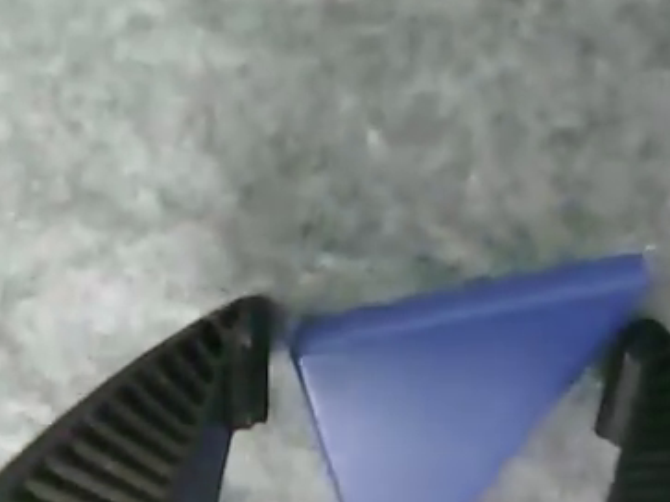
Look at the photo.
How distant is the point at [32, 401] from the blue triangle seen at [436, 419]? I need it in millimeters.
Answer:
74 millimetres
how far away is the point at [80, 187] from the camera in this shot
I need it in millimeters.
Answer:
139 millimetres
What's the distance to the point at [32, 401] from the camera position? I need it in millimeters.
Answer:
156 millimetres
Find the depth of the blue triangle seen at [436, 419]. I need it in millimeters.
Answer:
138 millimetres
